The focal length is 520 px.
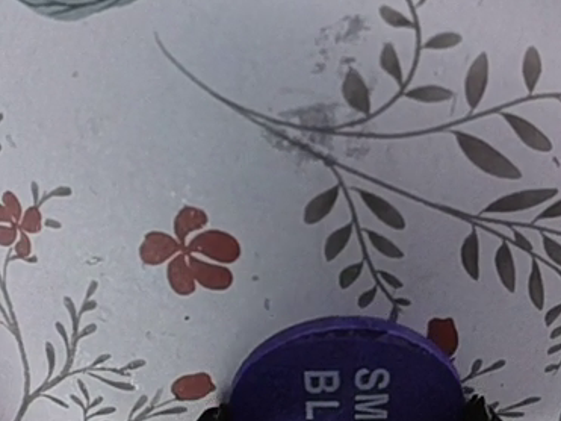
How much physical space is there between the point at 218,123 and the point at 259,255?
23mm

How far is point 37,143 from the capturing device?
8.5cm

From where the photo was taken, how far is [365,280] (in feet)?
0.29

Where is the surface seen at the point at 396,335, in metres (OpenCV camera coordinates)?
(0.020, 0.022, 0.087)

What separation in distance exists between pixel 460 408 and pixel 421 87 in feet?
0.20

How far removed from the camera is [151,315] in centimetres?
9.4

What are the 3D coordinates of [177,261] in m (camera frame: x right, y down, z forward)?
(-0.018, 0.009, 0.090)

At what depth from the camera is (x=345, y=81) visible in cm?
7.7

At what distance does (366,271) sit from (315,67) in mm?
35

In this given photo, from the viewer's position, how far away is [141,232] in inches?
3.49

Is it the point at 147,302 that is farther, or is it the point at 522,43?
the point at 147,302

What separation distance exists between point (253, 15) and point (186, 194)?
31 millimetres

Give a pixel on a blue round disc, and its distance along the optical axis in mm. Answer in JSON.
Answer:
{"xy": [347, 405], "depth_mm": 90}

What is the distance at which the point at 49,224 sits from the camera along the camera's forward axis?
90 millimetres

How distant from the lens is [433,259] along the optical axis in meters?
0.09

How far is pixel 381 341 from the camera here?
86mm
